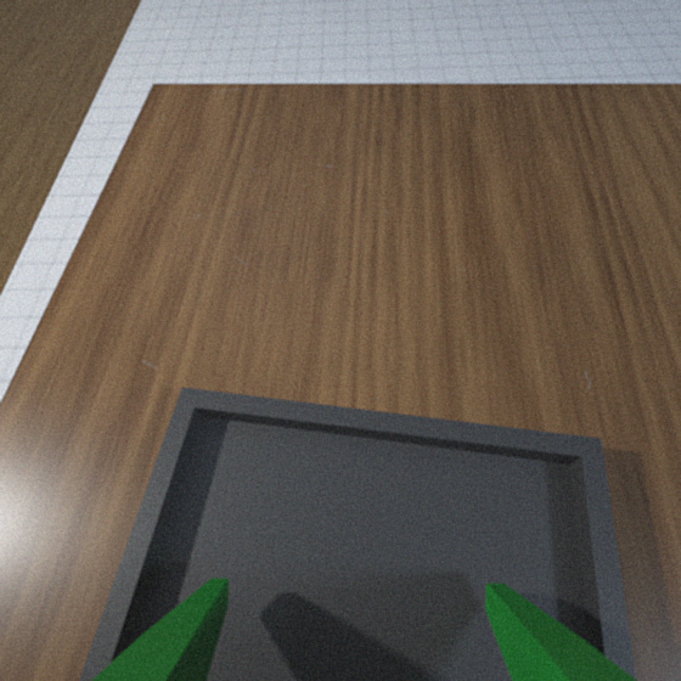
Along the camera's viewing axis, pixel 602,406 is 19 cm out.
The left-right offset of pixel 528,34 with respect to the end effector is 13 cm to the right.
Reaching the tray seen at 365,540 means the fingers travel 0 cm to the right, 1 cm up and 2 cm forward.
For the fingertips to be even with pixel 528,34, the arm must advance 21 cm.
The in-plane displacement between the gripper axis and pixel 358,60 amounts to 1 cm to the right and 27 cm up.
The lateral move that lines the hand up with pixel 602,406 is 10 cm to the right.
